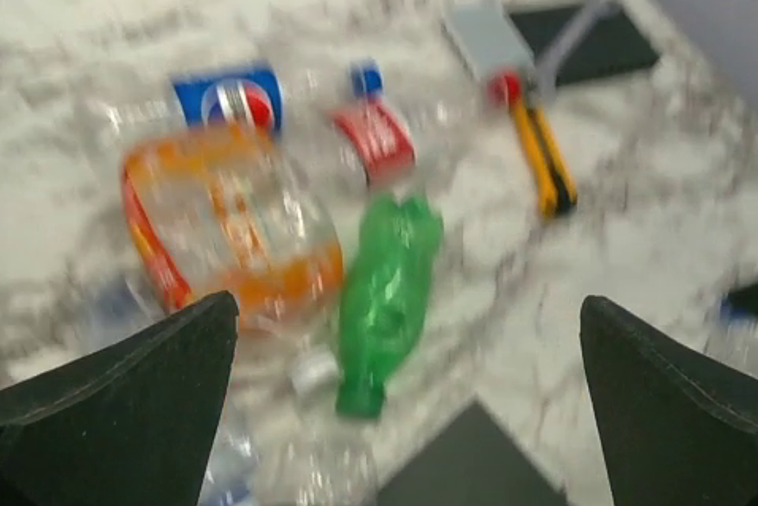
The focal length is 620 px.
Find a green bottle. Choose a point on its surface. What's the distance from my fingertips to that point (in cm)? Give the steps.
Where the fingertips would meet: pixel (406, 310), depth ≈ 14.9 cm
Green bottle: pixel (389, 279), depth ≈ 41.8 cm
Forward = object depth - fingertip depth = 41.8 - 14.9 = 26.9 cm
Right of the fingertips ≈ -2.4 cm
Down from the fingertips ≈ 1.4 cm
Total distance = sqrt(forward^2 + right^2 + down^2) = sqrt(26.9^2 + (-2.4)^2 + 1.4^2) = 27.0 cm
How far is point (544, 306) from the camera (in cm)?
50.6
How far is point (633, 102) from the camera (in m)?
0.66
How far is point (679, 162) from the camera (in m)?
0.64
